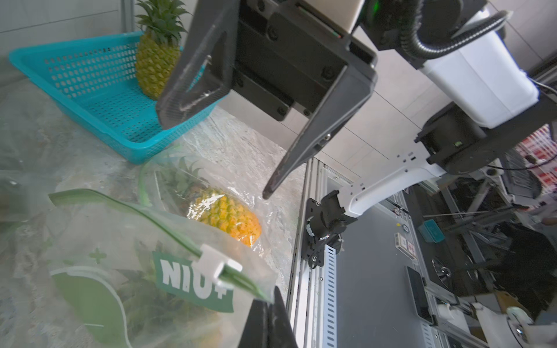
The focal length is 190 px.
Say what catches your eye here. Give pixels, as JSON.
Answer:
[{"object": "clear zip-top bag", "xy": [135, 255]}, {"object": "white slider", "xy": [216, 264]}]

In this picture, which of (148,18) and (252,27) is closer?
(252,27)

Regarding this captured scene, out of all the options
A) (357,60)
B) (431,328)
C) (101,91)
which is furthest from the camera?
(431,328)

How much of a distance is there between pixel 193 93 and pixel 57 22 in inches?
22.97

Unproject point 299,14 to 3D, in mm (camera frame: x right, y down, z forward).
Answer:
(17, -95, 117)

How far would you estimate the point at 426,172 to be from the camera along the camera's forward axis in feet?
1.145

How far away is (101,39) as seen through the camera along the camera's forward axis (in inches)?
16.89

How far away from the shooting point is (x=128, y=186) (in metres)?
0.399

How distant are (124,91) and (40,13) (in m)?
0.173

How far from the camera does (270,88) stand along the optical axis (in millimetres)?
149

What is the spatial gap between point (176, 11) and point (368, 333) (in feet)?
2.766

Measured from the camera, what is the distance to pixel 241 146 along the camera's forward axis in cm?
62.3

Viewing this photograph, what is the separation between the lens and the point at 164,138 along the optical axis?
0.409 m

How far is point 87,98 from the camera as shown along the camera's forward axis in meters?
0.449

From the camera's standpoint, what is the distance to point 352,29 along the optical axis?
12.6 centimetres

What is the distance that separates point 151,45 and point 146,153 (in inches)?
9.77

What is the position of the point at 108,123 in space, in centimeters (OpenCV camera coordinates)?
(-37.5, -12.7, 45.0)

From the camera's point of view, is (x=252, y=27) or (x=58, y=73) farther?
(x=58, y=73)
